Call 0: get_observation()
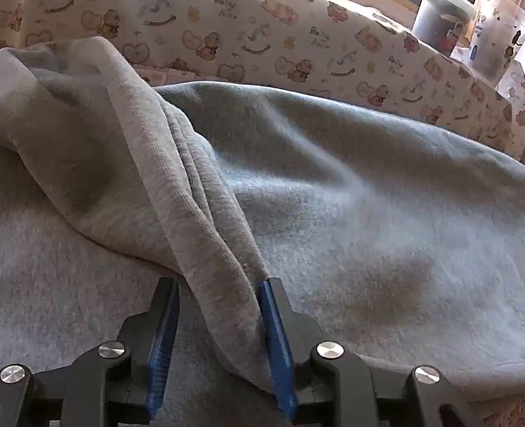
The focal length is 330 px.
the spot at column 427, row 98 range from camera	472mm
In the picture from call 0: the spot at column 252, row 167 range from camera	207mm
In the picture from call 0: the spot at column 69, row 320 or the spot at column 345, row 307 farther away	the spot at column 345, row 307
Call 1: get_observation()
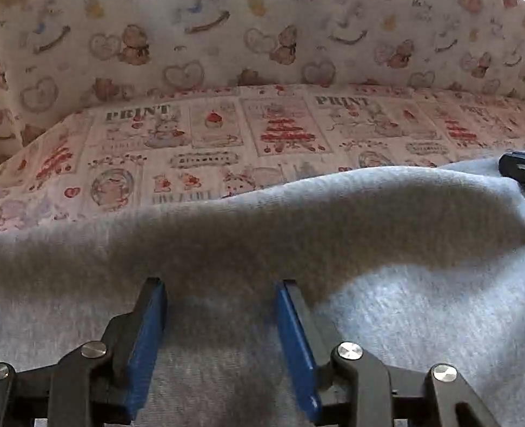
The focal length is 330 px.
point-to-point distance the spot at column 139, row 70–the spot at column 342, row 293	231mm
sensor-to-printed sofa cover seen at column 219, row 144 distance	223mm
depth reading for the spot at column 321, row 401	67mm
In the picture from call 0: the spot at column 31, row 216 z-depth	131mm
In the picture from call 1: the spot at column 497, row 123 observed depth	295mm
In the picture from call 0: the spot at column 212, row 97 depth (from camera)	216mm
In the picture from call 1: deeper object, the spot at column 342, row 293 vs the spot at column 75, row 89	the spot at column 75, row 89
